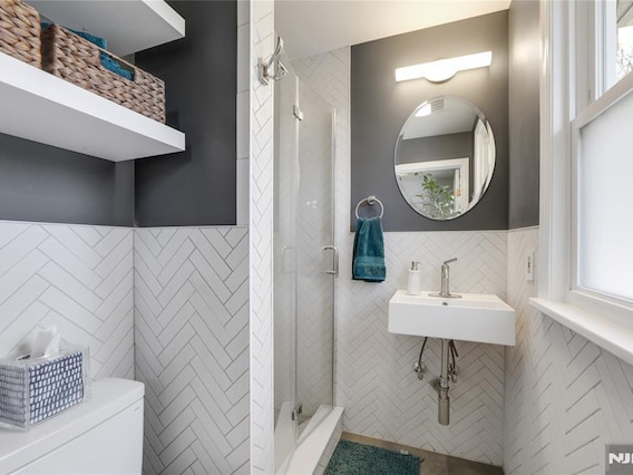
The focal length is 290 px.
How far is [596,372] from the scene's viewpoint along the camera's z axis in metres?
0.74

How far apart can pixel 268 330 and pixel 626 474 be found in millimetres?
1007

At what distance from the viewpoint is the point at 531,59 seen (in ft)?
4.15

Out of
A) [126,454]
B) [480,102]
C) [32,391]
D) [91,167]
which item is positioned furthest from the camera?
[480,102]

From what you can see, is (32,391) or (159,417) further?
(159,417)

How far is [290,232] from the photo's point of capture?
60.2 inches

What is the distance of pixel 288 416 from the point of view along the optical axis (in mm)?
1459

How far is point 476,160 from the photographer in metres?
1.75

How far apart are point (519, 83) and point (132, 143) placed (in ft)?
5.77

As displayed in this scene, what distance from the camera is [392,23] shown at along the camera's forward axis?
1.78 metres

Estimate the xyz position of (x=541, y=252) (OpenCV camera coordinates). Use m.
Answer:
(0.84, 0.06, 1.09)

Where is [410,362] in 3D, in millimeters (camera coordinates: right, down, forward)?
(590, 785, 1831)

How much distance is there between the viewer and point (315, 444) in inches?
62.9

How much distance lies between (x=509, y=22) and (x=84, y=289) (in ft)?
8.03

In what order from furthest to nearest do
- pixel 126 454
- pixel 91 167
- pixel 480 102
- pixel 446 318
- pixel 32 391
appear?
pixel 480 102 → pixel 446 318 → pixel 91 167 → pixel 126 454 → pixel 32 391

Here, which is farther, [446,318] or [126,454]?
[446,318]

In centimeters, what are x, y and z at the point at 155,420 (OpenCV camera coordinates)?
(-64, 73, 118)

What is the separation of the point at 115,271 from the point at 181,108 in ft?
2.26

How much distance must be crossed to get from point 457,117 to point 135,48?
1.69 m

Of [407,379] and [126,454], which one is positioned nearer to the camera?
[126,454]

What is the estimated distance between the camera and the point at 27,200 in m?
0.93

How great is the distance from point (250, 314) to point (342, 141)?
1.40m

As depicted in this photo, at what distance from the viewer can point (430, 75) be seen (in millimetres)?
1806
